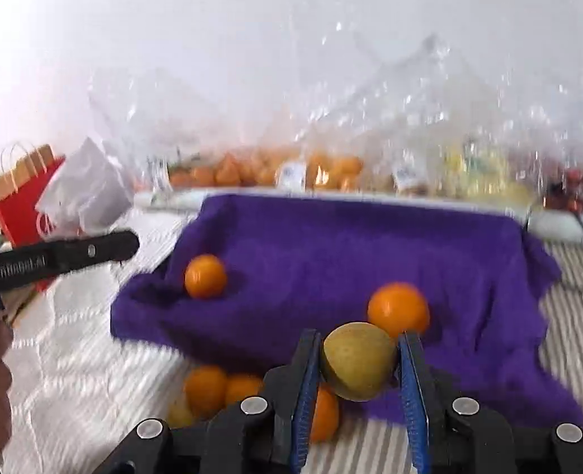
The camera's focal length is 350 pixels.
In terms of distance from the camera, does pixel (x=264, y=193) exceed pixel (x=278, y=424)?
yes

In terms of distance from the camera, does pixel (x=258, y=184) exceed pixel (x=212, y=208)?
yes

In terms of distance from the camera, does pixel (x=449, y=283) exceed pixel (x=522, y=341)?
yes

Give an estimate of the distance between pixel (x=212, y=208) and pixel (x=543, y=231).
I'd say 37.7 cm.

